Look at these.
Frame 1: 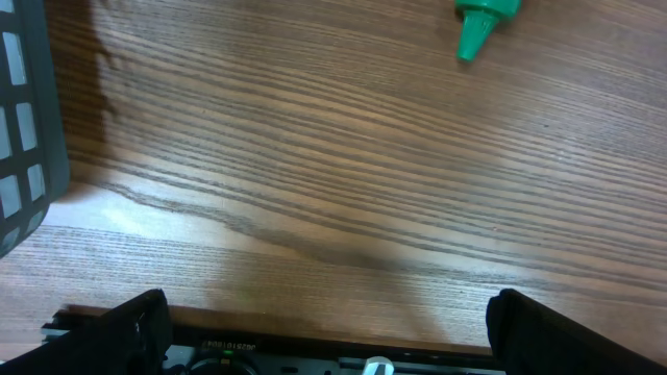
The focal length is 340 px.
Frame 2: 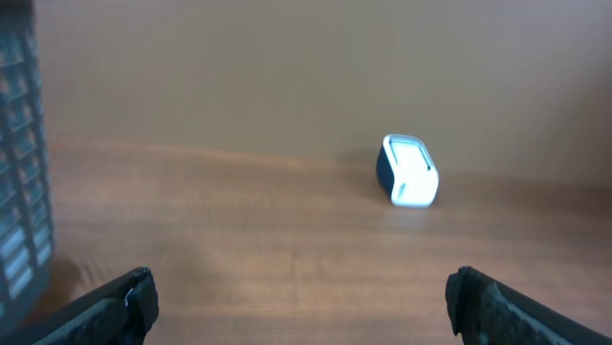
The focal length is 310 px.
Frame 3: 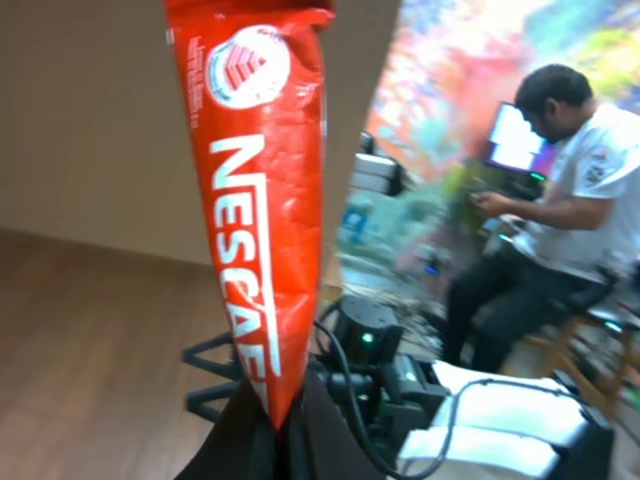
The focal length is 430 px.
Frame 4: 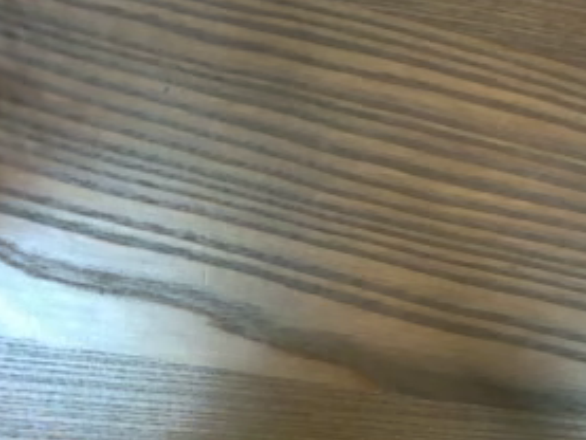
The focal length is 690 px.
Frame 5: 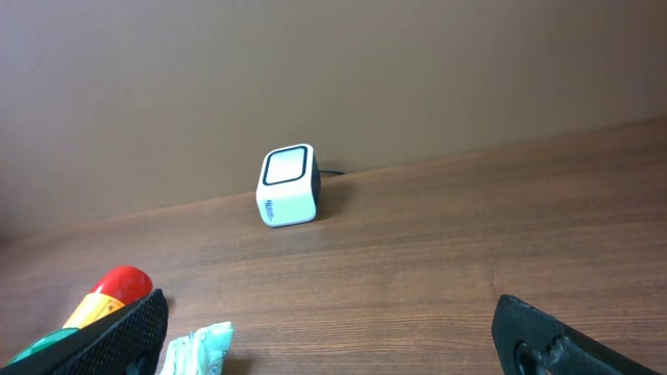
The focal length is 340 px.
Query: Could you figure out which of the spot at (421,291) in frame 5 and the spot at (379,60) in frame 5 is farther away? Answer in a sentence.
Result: Checking the spot at (421,291) in frame 5 against the spot at (379,60) in frame 5, the farther from the camera turns out to be the spot at (379,60) in frame 5.
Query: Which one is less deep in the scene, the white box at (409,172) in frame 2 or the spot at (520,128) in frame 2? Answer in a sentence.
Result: Between the white box at (409,172) in frame 2 and the spot at (520,128) in frame 2, the one that comes first in depth is the white box at (409,172) in frame 2.
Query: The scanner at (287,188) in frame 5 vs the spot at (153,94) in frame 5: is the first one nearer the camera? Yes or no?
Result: Yes
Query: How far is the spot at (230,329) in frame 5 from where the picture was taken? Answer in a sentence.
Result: From where the picture was taken, the spot at (230,329) in frame 5 is about 31 centimeters away.
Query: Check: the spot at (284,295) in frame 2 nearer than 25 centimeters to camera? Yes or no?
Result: No
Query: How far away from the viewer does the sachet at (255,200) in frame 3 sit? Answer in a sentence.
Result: From the lens, the sachet at (255,200) in frame 3 is about 7 centimeters away.
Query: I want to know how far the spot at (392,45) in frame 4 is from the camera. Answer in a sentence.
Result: The spot at (392,45) in frame 4 lies at roughly 25 centimeters from the camera.
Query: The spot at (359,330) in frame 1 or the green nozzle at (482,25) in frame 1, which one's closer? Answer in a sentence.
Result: Between the green nozzle at (482,25) in frame 1 and the spot at (359,330) in frame 1, the lens is nearest to the green nozzle at (482,25) in frame 1.
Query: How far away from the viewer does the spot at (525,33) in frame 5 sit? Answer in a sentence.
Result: The z-distance from the camera to the spot at (525,33) in frame 5 is 49 centimeters.
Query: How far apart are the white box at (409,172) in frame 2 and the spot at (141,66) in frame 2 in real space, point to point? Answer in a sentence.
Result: The distance from the white box at (409,172) in frame 2 to the spot at (141,66) in frame 2 is 51 centimeters.
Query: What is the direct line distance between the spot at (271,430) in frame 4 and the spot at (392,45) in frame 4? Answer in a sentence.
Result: From the spot at (271,430) in frame 4 to the spot at (392,45) in frame 4 it is 17 centimeters.
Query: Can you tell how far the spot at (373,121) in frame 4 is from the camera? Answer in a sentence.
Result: The z-distance from the camera to the spot at (373,121) in frame 4 is 26 centimeters.
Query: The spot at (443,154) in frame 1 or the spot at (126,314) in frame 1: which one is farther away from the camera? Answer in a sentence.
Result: Of the spot at (443,154) in frame 1 and the spot at (126,314) in frame 1, the one with the larger depth is the spot at (443,154) in frame 1.
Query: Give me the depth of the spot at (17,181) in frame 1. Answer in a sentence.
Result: The camera is separated from the spot at (17,181) in frame 1 by 19 centimeters.
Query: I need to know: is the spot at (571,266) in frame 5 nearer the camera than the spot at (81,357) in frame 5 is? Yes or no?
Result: No
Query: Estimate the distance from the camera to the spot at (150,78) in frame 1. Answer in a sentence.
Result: The distance from the camera to the spot at (150,78) in frame 1 is 24 centimeters.
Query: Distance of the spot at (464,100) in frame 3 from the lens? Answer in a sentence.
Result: Relative to the camera, the spot at (464,100) in frame 3 sits at a depth of 209 centimeters.
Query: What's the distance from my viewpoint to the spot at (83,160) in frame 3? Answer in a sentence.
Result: The spot at (83,160) in frame 3 lies at roughly 86 centimeters from the camera.
